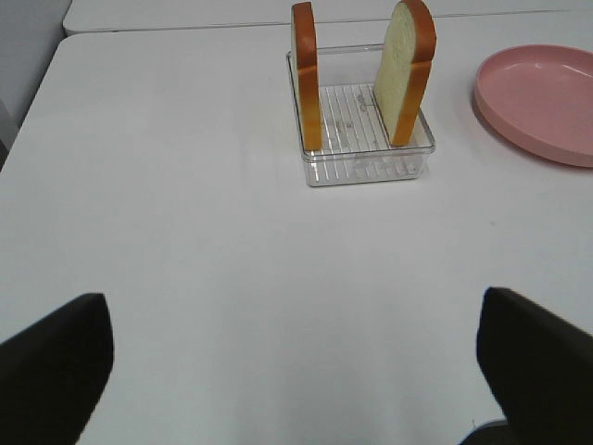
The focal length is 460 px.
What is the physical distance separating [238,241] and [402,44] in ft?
0.85

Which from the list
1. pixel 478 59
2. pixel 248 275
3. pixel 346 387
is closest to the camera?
pixel 346 387

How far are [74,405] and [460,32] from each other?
0.71m

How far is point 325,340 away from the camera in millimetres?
371

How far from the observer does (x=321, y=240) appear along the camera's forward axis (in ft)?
1.43

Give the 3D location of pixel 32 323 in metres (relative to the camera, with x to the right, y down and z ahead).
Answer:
(-0.217, 0.100, 0.383)

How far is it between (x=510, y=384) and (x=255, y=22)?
0.68 m

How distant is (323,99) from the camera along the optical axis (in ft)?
1.90

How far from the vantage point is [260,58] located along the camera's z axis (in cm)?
63.7

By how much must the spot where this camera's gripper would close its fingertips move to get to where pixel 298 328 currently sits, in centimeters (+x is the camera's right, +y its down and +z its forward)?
(0.3, 7.3, 25.8)

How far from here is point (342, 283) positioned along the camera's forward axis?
40.6 cm

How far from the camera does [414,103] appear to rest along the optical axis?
0.47 metres

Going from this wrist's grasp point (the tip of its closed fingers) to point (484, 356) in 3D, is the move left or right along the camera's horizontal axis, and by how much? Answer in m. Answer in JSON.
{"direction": "right", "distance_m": 0.048}

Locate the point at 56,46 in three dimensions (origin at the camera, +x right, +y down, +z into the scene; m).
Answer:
(-0.353, -0.230, 0.683)

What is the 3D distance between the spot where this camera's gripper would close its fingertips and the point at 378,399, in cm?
25.7

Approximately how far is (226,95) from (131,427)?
1.290 feet

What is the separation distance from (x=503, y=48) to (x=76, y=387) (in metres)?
0.69

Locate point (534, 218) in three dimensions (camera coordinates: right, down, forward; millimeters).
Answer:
(235, 16, 453)

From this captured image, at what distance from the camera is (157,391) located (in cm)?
34.7

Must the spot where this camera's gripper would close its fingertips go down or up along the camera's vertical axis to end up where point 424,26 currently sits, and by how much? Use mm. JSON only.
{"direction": "up", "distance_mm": 197}

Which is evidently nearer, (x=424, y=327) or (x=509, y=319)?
(x=509, y=319)

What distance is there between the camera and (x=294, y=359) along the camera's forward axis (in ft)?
1.19

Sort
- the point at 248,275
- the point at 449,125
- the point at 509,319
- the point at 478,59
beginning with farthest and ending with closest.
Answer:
the point at 478,59 > the point at 449,125 > the point at 248,275 > the point at 509,319

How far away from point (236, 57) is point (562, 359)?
24.12 inches

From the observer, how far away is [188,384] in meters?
0.35

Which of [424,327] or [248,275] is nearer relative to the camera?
[424,327]
